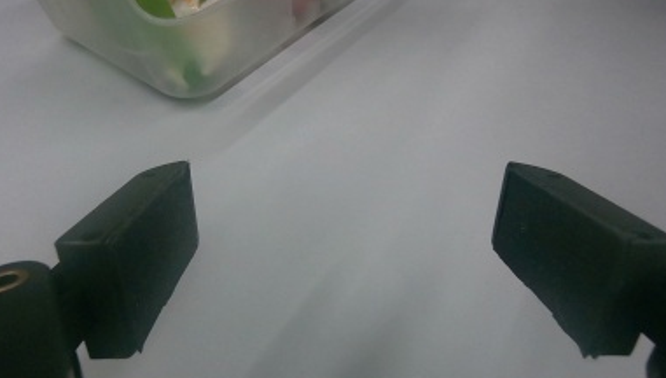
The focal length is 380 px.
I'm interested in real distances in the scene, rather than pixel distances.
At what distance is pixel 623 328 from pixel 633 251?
0.015 metres

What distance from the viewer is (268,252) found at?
6.00 inches

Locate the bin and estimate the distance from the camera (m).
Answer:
(168, 56), 0.174 m

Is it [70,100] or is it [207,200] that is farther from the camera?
[70,100]

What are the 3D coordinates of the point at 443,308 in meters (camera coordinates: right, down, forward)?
(0.041, 0.045, 0.142)

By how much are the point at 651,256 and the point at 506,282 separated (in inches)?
3.61

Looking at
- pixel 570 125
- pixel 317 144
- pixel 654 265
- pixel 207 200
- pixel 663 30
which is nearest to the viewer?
pixel 654 265

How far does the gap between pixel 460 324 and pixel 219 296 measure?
90 millimetres

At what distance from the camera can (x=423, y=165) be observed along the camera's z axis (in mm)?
187

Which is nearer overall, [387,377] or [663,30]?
[387,377]

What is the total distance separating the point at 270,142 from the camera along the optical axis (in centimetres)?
19.1

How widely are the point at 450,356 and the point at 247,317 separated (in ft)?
0.239

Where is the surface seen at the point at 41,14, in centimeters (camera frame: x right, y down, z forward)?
(-19.9, -11.9, 25.2)

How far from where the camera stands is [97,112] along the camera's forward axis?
0.196 m

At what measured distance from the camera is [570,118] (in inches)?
8.51

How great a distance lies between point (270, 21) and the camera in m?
0.208

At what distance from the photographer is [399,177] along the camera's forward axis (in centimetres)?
18.1

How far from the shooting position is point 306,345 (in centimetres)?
13.1
